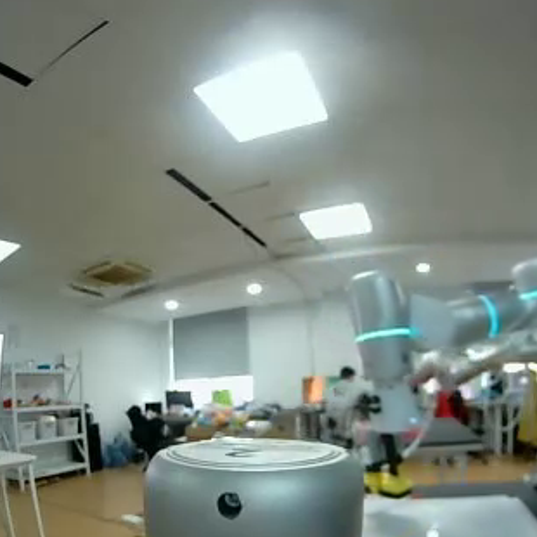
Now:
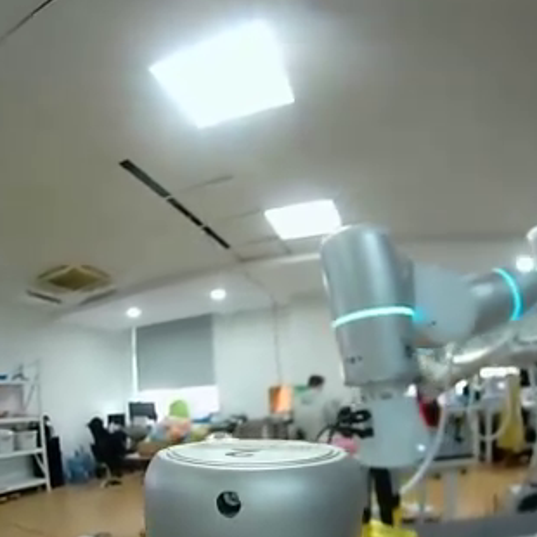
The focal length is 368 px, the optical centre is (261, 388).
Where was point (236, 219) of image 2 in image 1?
[272, 220]
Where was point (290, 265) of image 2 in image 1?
[323, 263]
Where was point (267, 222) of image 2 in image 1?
[302, 224]
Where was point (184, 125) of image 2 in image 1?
[225, 139]
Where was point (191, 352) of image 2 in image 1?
[227, 343]
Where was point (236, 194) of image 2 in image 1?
[272, 199]
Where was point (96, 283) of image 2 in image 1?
[137, 278]
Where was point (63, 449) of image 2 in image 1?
[102, 435]
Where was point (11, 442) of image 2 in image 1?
[53, 428]
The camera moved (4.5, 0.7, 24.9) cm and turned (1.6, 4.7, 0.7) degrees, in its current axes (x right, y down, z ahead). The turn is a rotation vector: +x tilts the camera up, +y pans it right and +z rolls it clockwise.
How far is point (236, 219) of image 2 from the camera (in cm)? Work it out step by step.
In image 1: (272, 220)
Lens distortion: too large to triangulate
Depth ≈ 301.7 cm
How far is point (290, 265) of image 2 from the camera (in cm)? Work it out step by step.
In image 1: (323, 263)
Lens distortion: too large to triangulate
Depth ≈ 402.0 cm
